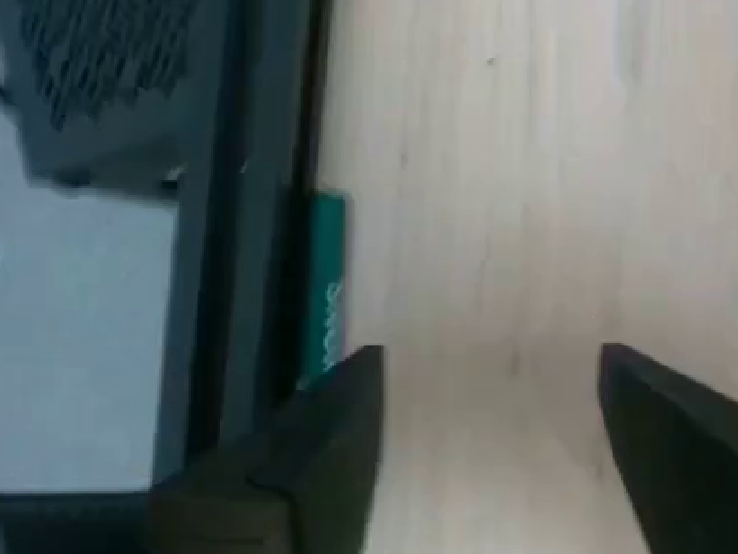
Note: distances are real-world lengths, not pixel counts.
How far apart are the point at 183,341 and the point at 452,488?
0.06 meters

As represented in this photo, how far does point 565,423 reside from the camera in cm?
10.8

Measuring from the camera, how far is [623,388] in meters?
0.09

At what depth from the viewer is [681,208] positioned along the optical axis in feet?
0.34

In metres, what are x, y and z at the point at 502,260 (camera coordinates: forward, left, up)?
(0.111, -0.026, 0.003)

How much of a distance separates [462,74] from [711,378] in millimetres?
75

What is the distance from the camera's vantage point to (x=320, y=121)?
0.12m

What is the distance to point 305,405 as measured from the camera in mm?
81

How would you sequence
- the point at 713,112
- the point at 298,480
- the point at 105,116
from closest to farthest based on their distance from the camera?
the point at 298,480
the point at 713,112
the point at 105,116

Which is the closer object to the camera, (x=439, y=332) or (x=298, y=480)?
(x=298, y=480)

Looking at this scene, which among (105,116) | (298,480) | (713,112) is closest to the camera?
(298,480)

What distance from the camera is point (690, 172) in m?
0.10

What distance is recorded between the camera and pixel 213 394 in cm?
11.2

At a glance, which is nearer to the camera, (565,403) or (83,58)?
(565,403)

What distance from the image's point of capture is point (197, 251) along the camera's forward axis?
109 millimetres

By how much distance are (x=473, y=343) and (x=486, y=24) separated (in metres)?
0.06

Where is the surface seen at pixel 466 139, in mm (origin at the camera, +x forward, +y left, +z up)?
(113, -19, 27)

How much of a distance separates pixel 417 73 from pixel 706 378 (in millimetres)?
81

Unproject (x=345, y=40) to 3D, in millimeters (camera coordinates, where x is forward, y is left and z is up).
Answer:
(119, 4, 48)

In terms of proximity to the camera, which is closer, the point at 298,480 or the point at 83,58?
the point at 298,480

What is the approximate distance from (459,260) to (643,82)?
0.159 ft

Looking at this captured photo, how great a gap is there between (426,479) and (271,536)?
0.07m

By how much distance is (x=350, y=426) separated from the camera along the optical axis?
0.08 m
